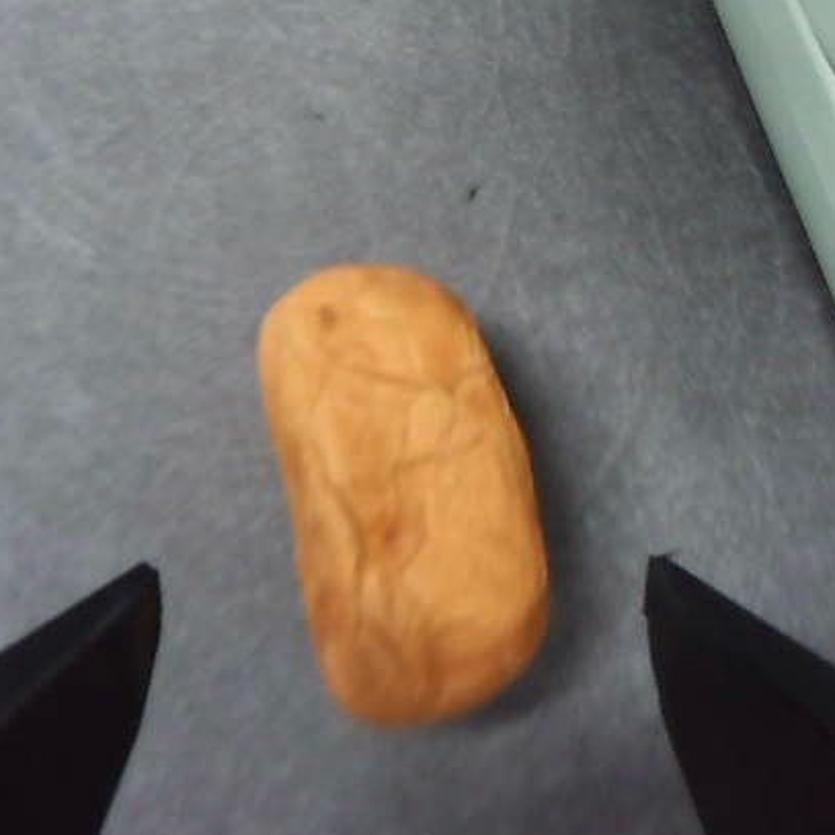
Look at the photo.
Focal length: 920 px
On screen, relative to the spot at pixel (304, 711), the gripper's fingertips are higher.
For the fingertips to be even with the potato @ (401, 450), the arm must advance 2.0 inches.
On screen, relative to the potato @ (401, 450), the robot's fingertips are lower.
